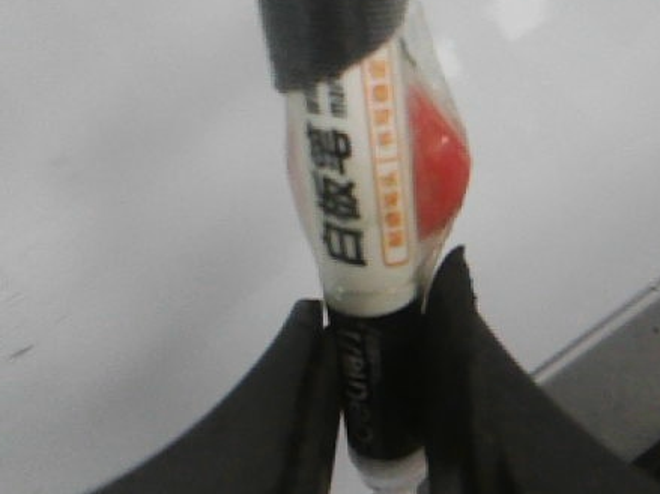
Operator: What's the camera depth reading for the spot at pixel (435, 18), in mm? Use a full sentence.
Robot: From the look of it, the spot at pixel (435, 18) is 239 mm from the camera.
Operator: The spot at pixel (517, 218) or the spot at pixel (116, 219): which one is nearer the camera? Use a full sentence.
Robot: Depth-wise, of the spot at pixel (517, 218) and the spot at pixel (116, 219), the nearer is the spot at pixel (116, 219).
Operator: depth from camera for the spot at pixel (541, 277)
Measure in mm. Use a full sentence.
Robot: The distance from the camera to the spot at pixel (541, 277) is 351 mm.
